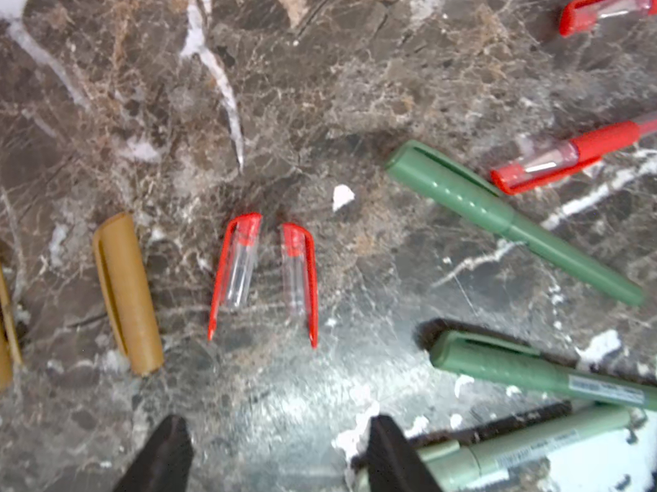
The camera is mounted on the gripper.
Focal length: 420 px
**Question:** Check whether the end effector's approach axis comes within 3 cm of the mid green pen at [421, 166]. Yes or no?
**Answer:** No.

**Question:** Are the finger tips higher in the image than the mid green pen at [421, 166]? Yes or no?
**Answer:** No.

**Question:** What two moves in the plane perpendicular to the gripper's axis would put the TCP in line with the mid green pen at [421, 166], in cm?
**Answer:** 6.0 cm to the right and 2.5 cm up.

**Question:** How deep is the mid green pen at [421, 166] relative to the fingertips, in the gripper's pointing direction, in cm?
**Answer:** 9.1 cm.

